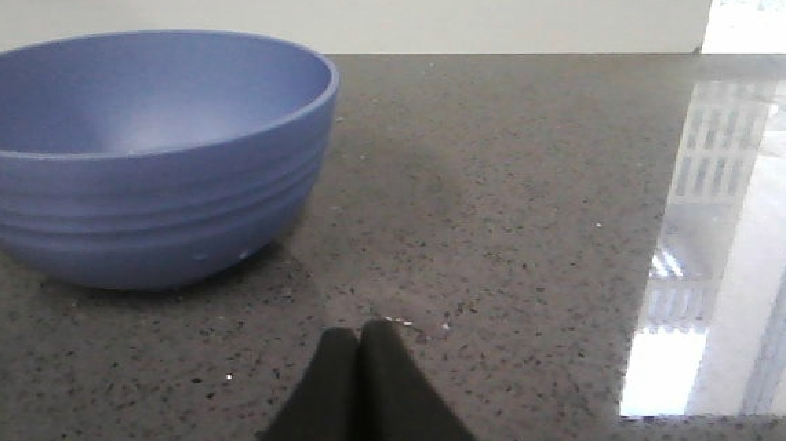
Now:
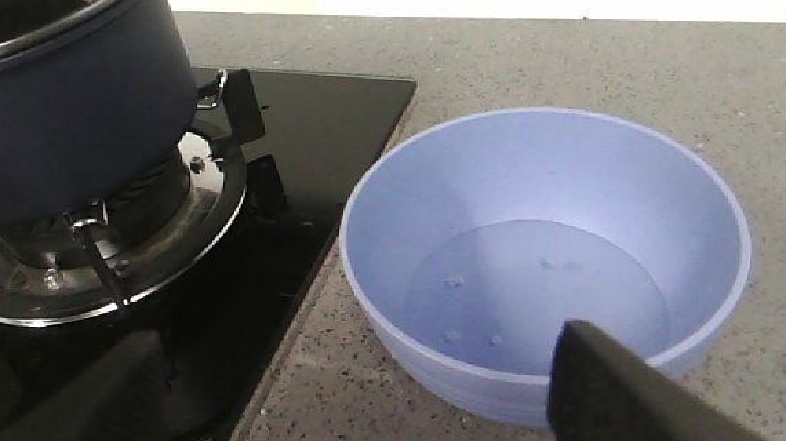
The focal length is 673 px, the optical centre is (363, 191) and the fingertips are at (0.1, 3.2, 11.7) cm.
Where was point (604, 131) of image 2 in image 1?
[227, 45]
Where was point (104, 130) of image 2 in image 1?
out of view
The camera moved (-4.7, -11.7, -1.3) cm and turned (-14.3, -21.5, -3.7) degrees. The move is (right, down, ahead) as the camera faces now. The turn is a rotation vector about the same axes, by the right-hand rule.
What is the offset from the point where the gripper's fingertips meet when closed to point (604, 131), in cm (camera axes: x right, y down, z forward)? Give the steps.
Same point in image 1: (227, 45)
Lens distortion: small
Without the rotation = (227, 45) rotated by (14.3, 21.5, 3.7) degrees = (500, -147)
Parallax in y = -147 − 131 = -278 px
Pixels from centre = -147 − 191 = -338 px
Depth = (focal length × move down − pixels from centre × move ahead) / parallax = (673 × (-11.7) − (-338) × (-1.3)) / (-278) = (-7874.1 − 439.4) / (-278) = -8313.5 / (-278) = 29.9 cm
Right of the camera = (x − centre x) × depth / focal length = (604 − 363) × 29.9 / 673 = 10.7 cm
Down from the camera = (y − centre y) × depth / focal length = (131 − 191) × 29.9 / 673 = -2.7 cm
Offset = (right, down, depth) − fingertips = (10.7, -2.7, 29.9) − (0.1, 3.2, 11.7) = (10.6, -5.9, 18.2) cm
Is that point where the fingertips would close? no
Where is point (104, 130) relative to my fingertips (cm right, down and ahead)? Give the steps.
Same point in image 1: out of view, so can't triangulate
Estimated depth ≈ 30.5 cm
Right of the camera = (x − centre x) × depth / focal length = (104 − 363) × 30.5 / 673 = -11.7 cm
Down from the camera = (y − centre y) × depth / focal length = (130 − 191) × 30.5 / 673 = -2.8 cm
Offset = (right, down, depth) − fingertips = (-11.7, -2.8, 30.5) − (0.1, 3.2, 11.7) = (-11.8, -6.0, 18.8) cm
Is that point where the fingertips would close? no
